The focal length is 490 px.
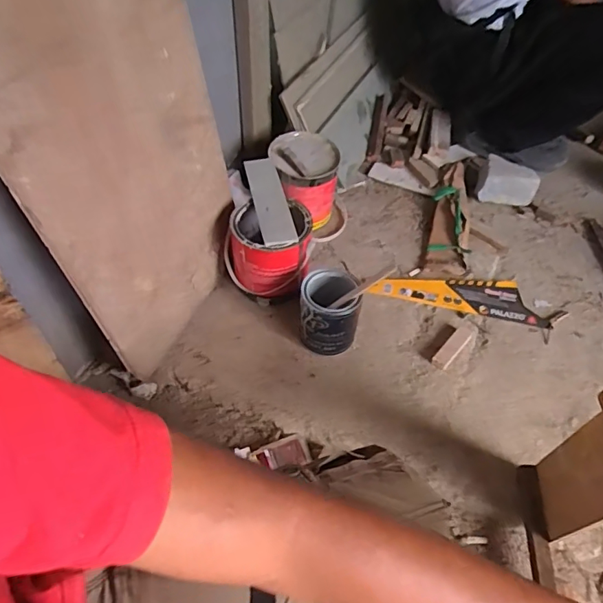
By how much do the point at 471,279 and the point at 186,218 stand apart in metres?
0.590

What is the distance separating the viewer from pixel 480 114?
125.5 cm

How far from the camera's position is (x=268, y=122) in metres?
1.125

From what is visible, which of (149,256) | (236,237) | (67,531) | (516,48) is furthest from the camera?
(516,48)

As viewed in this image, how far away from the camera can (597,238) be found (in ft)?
3.712

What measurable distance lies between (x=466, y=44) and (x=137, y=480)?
4.120ft

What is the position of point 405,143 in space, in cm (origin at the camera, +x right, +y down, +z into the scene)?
(28.0, -42.7, 132.3)

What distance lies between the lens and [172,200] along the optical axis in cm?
81.5

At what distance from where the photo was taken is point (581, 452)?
59.7cm

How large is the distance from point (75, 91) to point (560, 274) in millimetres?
979

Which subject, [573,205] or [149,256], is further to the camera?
[573,205]

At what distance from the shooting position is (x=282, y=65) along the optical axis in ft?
3.681

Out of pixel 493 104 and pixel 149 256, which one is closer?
pixel 149 256

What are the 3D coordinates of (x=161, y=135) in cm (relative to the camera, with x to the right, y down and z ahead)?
(-21.4, -25.3, 74.8)

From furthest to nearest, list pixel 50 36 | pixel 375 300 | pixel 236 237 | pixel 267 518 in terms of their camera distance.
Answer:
pixel 375 300 → pixel 236 237 → pixel 50 36 → pixel 267 518

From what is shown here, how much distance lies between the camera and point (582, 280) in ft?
3.444

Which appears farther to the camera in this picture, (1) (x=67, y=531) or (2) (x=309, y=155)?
(2) (x=309, y=155)

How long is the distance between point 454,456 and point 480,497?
71 mm

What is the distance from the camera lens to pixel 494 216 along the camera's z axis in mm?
1174

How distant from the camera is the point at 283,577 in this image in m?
0.298

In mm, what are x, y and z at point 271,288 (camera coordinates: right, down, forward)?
(-58, -25, 939)

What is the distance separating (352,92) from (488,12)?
0.351m

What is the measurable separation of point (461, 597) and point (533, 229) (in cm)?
101.8
